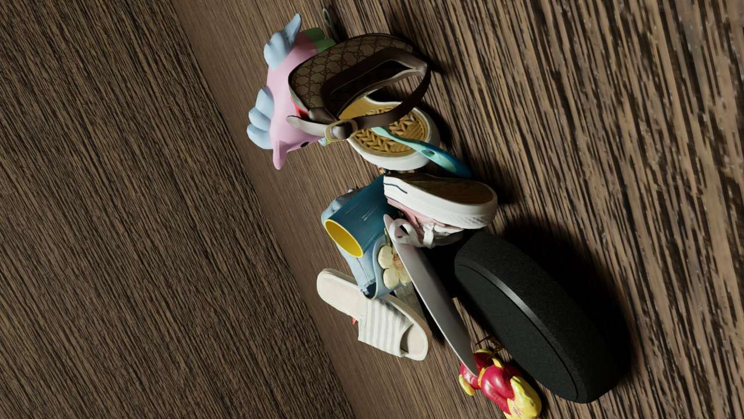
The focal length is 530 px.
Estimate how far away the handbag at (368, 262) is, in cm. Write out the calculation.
Edges: (338, 196), (381, 295)
Real size across the view: about 18.4 cm
Size in the image = sqrt((381 - 338)^2 + (295 - 196)^2) = 108 px
Distance from the camera = focal length * real size / size in the image = 530 * 18.4 / 108 = 90.3 cm
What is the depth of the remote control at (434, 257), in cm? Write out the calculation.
Edges: (408, 211), (455, 297)
Real size across the view: about 15.3 cm
Size in the image = sqrt((455 - 408)^2 + (297 - 211)^2) = 98 px
Distance from the camera = focal length * real size / size in the image = 530 * 15.3 / 98 = 82.7 cm
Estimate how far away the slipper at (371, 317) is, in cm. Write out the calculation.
Edges: (317, 291), (431, 343)
Real size across the view: about 24.1 cm
Size in the image = sqrt((431 - 317)^2 + (343 - 291)^2) = 125 px
Distance from the camera = focal length * real size / size in the image = 530 * 24.1 / 125 = 102.2 cm
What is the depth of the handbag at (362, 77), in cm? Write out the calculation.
Edges: (286, 118), (431, 69)
Real size across the view: about 16.9 cm
Size in the image = sqrt((431 - 286)^2 + (118 - 69)^2) = 153 px
Distance from the camera = focal length * real size / size in the image = 530 * 16.9 / 153 = 58.5 cm
